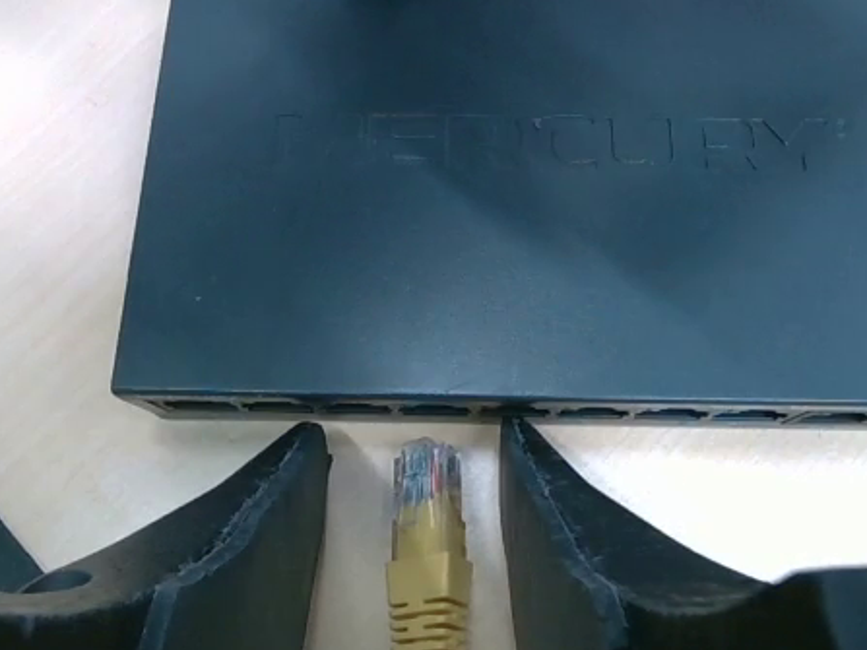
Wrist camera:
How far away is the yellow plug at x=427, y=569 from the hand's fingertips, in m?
0.025 metres
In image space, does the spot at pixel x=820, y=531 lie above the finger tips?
no
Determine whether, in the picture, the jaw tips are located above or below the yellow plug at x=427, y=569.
above
